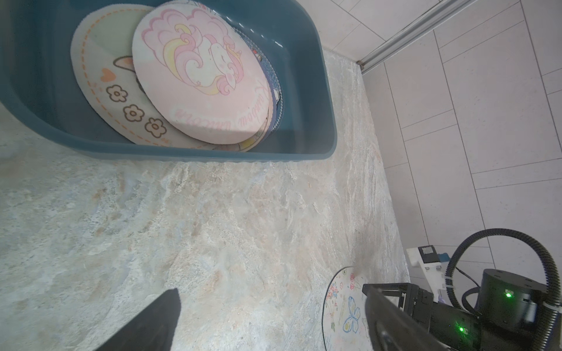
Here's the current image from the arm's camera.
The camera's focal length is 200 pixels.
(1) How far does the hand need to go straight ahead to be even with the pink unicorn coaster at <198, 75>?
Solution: Roughly 8.5 in
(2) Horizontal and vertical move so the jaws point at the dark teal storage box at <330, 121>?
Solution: Right 3.6 in, up 0.9 in
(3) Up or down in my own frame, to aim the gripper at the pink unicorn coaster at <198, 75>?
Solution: Up
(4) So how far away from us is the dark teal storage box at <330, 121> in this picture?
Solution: Roughly 12.6 in
